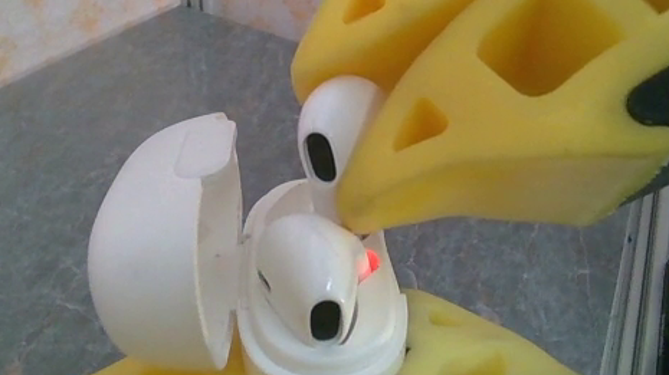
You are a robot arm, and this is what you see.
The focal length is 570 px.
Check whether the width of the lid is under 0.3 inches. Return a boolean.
false

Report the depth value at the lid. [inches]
approx. 2.3 inches

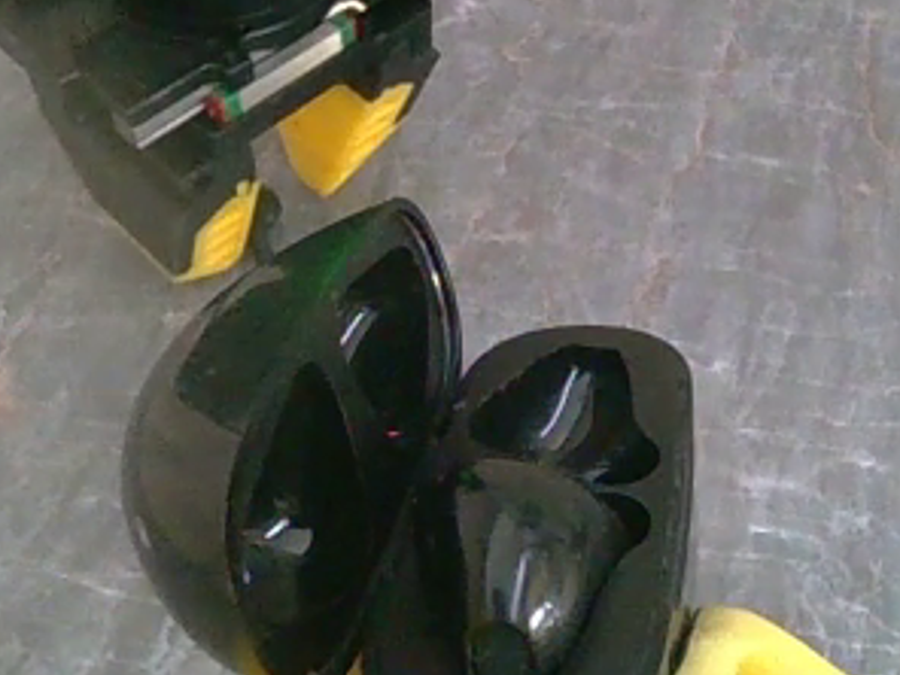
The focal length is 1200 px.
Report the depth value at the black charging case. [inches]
approx. 3.3 inches

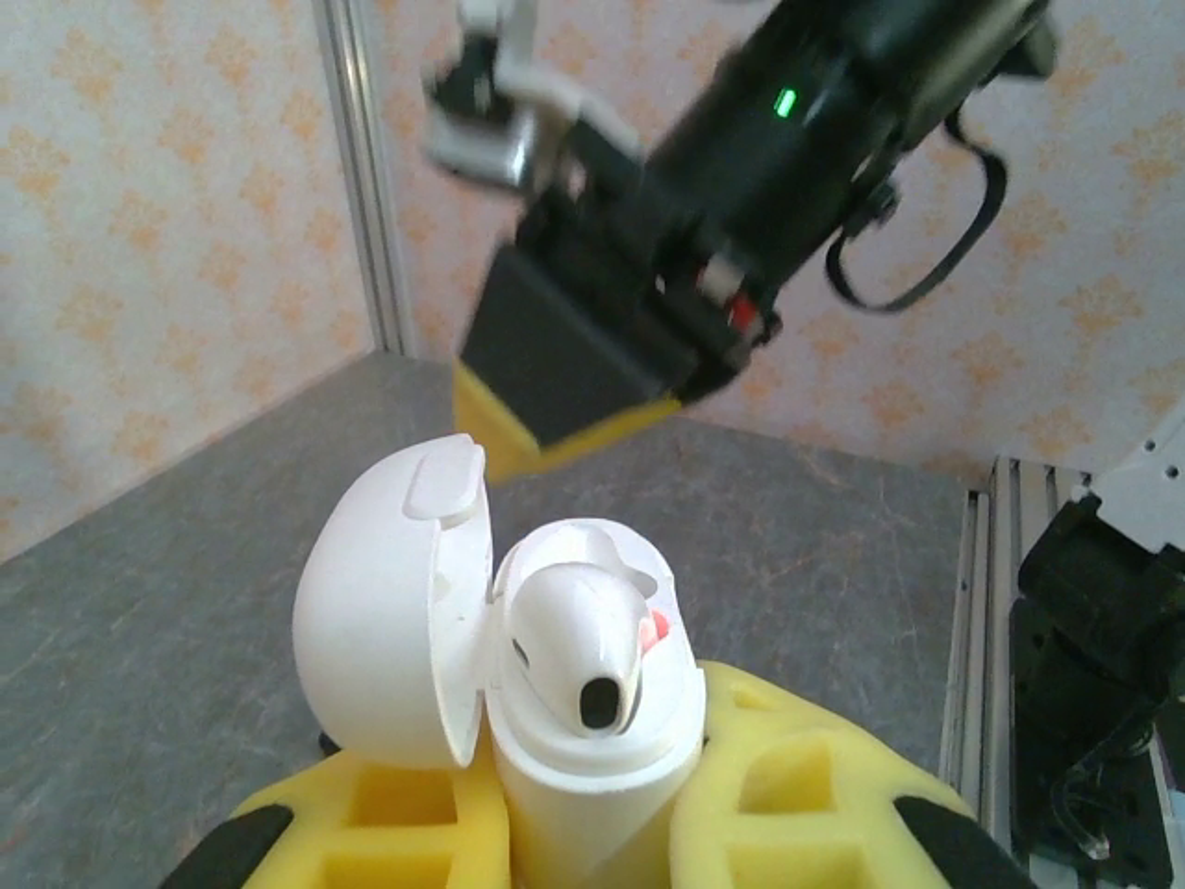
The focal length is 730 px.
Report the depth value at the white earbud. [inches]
approx. 2.5 inches

